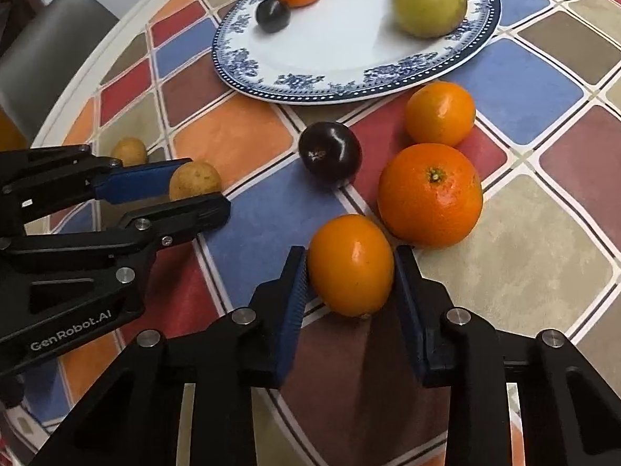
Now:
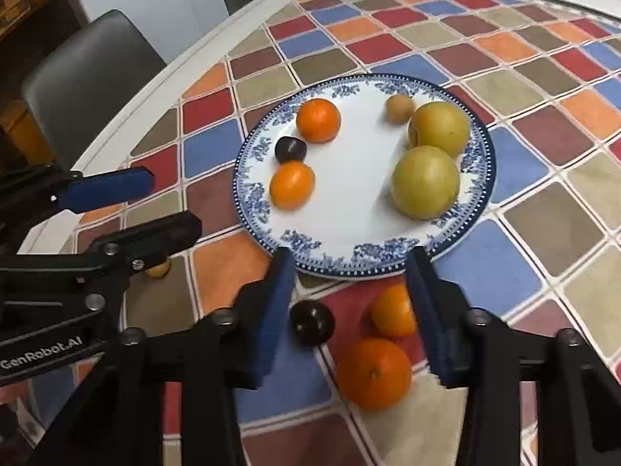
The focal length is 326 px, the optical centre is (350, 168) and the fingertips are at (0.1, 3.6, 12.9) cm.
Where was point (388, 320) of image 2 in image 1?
[429, 120]
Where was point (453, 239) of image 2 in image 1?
[474, 45]
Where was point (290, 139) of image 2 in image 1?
[271, 1]
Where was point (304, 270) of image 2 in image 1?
[308, 101]
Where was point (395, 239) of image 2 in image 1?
[410, 57]
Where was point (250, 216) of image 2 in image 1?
[236, 75]
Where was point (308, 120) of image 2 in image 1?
out of view
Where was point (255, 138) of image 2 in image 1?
[232, 17]
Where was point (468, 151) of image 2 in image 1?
out of view
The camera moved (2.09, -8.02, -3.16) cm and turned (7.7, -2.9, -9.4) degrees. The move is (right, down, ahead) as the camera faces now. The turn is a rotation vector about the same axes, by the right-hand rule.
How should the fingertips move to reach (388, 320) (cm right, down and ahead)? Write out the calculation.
Same point in image 1: (429, 120)
Lens distortion: too large to triangulate
Depth ≈ 16.7 cm
Right of the camera ≈ 2.1 cm
Down from the camera ≈ 8.5 cm
Offset = (right, down, depth) - fingertips = (2.1, 8.5, 16.7) - (0.1, 3.6, 12.9) = (2.0, 4.9, 3.8) cm
Would closing now pinch that exact spot? no
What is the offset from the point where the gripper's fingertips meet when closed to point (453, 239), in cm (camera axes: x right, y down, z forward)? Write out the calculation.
Same point in image 1: (474, 45)
Lens distortion: too large to triangulate
Depth ≈ 20.1 cm
Right of the camera ≈ 6.7 cm
Down from the camera ≈ 4.6 cm
Offset = (right, down, depth) - fingertips = (6.7, 4.6, 20.1) - (0.1, 3.6, 12.9) = (6.6, 1.0, 7.2) cm
Would closing now pinch that exact spot? no
